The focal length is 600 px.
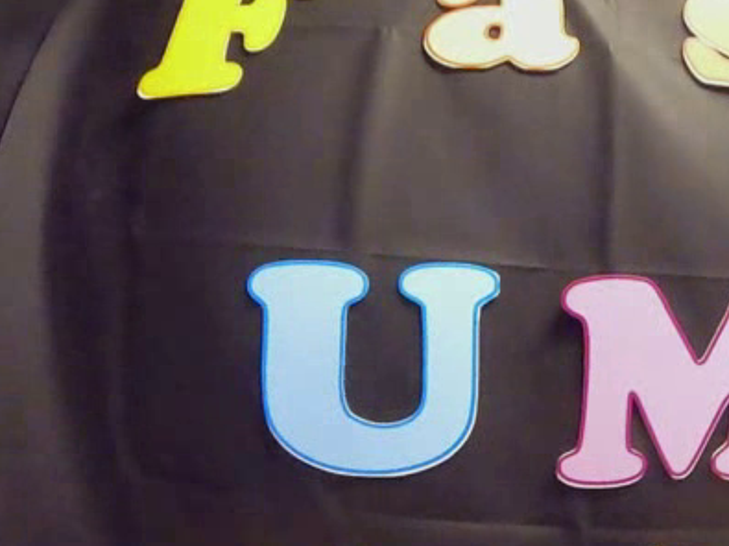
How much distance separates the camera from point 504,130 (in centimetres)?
71.8

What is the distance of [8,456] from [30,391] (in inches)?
4.81

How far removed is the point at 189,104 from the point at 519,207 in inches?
21.13

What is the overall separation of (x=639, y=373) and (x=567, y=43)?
0.511 meters

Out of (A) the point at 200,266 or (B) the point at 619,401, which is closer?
(B) the point at 619,401

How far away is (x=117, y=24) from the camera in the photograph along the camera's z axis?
971 mm

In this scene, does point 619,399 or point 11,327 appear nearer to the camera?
point 619,399

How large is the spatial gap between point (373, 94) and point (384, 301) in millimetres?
323

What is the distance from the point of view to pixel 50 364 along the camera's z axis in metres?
0.808

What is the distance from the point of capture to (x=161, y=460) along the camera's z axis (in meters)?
0.750

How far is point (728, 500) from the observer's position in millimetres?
547

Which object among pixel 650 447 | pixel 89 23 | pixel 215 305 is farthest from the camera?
pixel 89 23

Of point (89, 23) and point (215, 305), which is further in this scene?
point (89, 23)

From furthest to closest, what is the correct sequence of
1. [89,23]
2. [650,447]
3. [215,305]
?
1. [89,23]
2. [215,305]
3. [650,447]

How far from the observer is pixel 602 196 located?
666 mm

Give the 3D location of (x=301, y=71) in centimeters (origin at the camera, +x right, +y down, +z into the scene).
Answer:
(-10.3, -33.3, 82.0)

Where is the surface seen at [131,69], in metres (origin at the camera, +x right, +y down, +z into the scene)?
(-0.421, -0.396, 0.921)

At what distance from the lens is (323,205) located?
2.490ft

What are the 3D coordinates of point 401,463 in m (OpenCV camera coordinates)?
(0.037, 0.254, 0.660)

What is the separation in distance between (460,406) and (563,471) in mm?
148

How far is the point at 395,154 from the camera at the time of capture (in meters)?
0.749

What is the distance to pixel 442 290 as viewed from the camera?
69.3 centimetres

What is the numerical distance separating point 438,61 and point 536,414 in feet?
1.782
